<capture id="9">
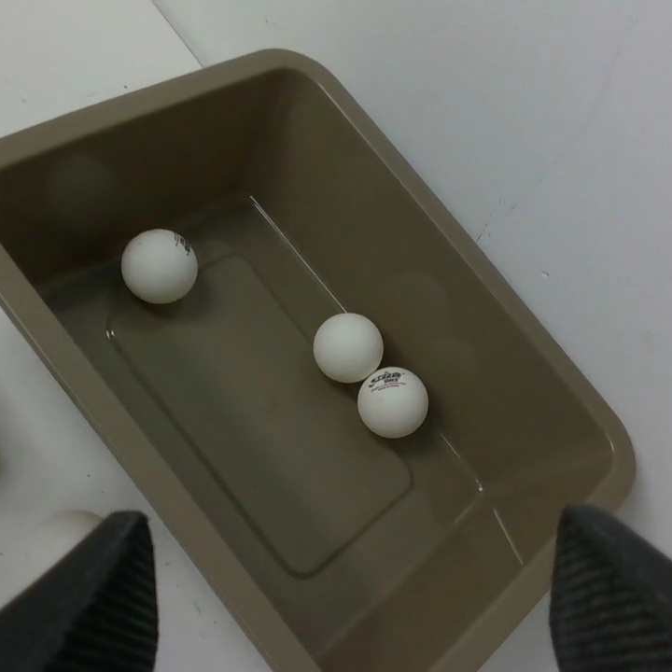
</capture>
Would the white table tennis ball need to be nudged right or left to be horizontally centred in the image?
right

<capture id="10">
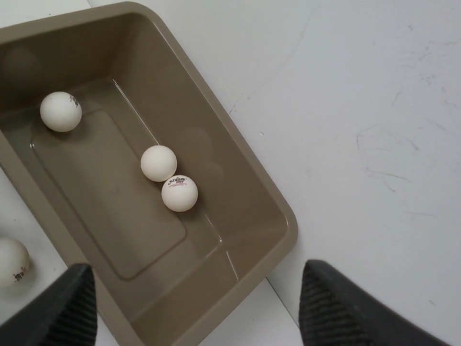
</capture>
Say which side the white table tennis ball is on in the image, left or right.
left

